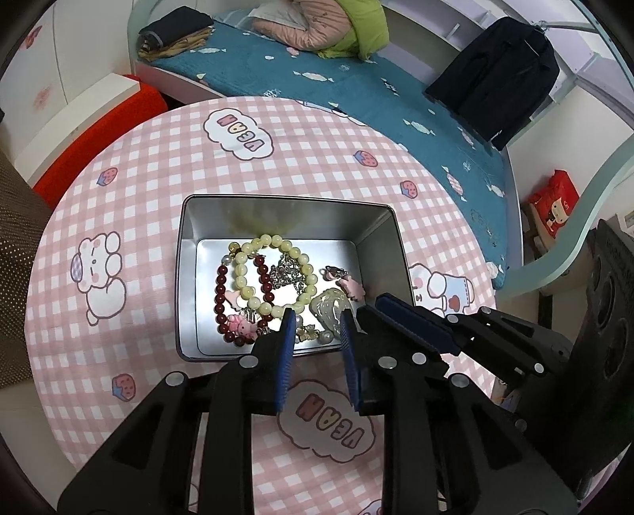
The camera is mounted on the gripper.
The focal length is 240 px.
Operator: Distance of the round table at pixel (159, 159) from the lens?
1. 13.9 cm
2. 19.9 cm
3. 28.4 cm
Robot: 2. 19.9 cm
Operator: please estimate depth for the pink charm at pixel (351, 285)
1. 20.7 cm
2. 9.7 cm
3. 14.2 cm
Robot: 1. 20.7 cm
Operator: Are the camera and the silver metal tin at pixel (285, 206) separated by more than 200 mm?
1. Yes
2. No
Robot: 2. No
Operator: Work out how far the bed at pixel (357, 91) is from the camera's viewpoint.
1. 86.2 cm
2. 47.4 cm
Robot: 1. 86.2 cm
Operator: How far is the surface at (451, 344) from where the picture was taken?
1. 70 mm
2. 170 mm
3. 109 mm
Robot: 3. 109 mm
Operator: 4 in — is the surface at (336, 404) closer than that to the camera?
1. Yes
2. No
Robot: 2. No
